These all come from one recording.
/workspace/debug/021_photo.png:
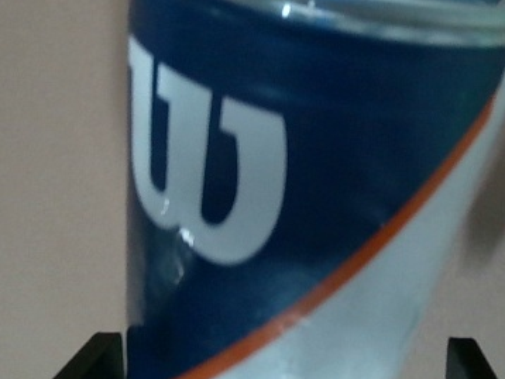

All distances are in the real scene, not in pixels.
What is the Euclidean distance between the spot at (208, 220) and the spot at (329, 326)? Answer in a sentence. That's roughly 3.2 centimeters.
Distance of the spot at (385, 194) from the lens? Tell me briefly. 9.6 centimeters from the camera.
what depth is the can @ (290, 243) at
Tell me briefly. About 9.8 centimeters.
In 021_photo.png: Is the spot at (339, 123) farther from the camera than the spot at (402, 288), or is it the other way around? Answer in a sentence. The farther one is the spot at (402, 288).
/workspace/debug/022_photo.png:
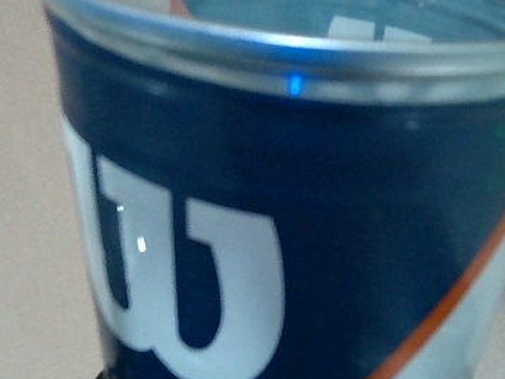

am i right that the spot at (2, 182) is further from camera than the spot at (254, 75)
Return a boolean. true
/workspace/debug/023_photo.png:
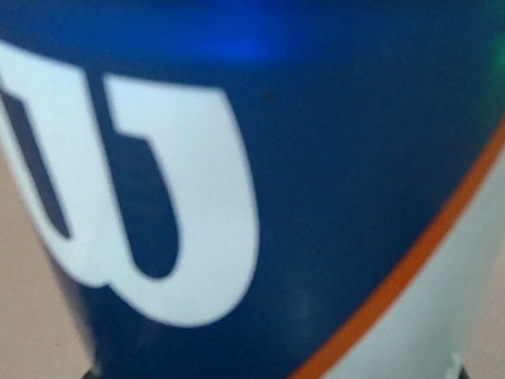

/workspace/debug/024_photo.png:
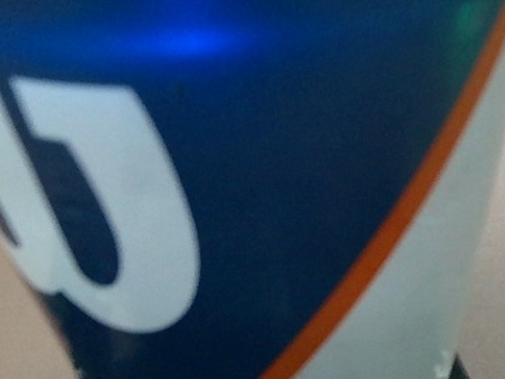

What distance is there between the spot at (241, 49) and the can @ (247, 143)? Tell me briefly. Around 1.3 centimeters, point to point.
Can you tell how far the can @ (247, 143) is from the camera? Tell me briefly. Around 8.0 centimeters.
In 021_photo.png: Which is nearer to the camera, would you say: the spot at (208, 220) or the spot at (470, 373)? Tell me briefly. the spot at (208, 220)
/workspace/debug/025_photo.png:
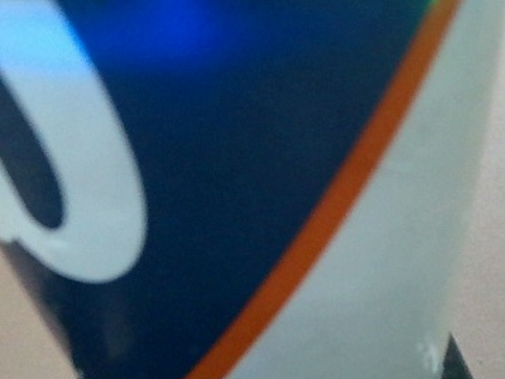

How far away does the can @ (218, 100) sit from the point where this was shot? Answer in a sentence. The can @ (218, 100) sits about 6.8 centimeters away.
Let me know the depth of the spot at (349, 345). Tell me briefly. Looks like 8.9 centimeters.
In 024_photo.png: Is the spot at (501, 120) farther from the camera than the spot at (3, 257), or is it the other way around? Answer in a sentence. The spot at (3, 257) is the farther one.
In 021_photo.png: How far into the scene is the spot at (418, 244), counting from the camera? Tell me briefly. Depth: 11.1 centimeters.
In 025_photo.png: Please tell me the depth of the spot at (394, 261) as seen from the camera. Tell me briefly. Looks like 8.6 centimeters.
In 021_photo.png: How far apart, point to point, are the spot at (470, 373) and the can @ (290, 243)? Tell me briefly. Best guess: 6.4 centimeters.
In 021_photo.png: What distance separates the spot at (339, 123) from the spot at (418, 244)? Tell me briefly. About 3.9 centimeters.
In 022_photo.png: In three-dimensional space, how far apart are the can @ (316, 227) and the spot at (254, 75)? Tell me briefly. Around 2.2 centimeters, point to point.
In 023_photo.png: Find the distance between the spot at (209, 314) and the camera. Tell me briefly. Maybe 8.5 centimeters.
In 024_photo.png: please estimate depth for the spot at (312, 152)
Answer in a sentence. Its depth is about 8.3 centimeters.
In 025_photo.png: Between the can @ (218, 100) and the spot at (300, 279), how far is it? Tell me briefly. Looks like 3.0 centimeters.
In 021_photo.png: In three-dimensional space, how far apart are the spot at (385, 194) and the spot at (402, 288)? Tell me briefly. 2.9 centimeters or so.
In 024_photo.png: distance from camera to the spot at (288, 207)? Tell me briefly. About 8.3 centimeters from the camera.
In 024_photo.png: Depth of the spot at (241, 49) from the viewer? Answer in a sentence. It's about 7.8 centimeters away.
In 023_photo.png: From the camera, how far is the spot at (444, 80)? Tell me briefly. 8.7 centimeters.
